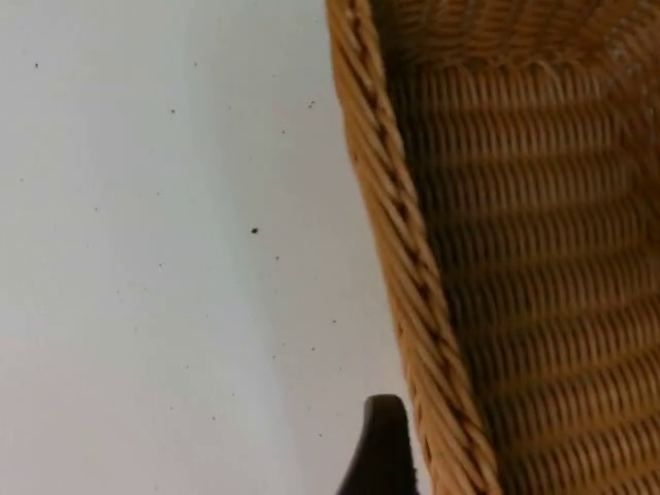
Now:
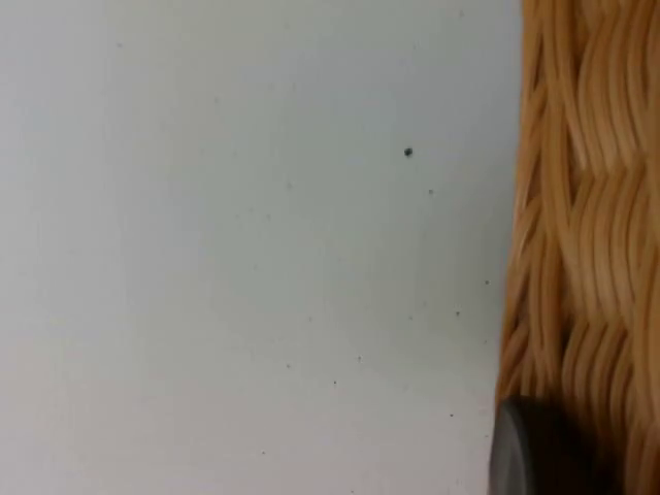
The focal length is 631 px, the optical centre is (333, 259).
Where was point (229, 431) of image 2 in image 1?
[127, 469]
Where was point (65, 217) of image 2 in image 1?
out of view
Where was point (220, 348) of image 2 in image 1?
[114, 400]
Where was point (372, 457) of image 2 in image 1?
[254, 479]
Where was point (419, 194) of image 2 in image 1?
[269, 261]
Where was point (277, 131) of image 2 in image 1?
[148, 226]
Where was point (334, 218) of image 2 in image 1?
[201, 287]
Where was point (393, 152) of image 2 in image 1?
[244, 232]
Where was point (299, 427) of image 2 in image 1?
[188, 459]
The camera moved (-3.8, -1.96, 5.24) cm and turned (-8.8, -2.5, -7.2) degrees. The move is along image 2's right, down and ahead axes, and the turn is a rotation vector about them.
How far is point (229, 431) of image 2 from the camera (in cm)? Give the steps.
Match in image 1: (127, 469)
Lens distortion: small
Corrected for the turn = (127, 469) rotated by (8.8, 2.5, 7.2) degrees = (146, 340)
Parallax in y = 340 - 431 = -91 px
Pixels from centre = 340 - 259 = 81 px
Depth = (focal length × move down - pixels from centre × move ahead) / parallax = (631 × (-1.96) - 81 × 5.24) / (-91) = (-1236.76 - 424.44) / (-91) = -1661.2 / (-91) = 18.3 cm
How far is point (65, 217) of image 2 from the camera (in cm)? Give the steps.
Match in image 1: out of view, so can't triangulate
Depth ≈ 16.3 cm
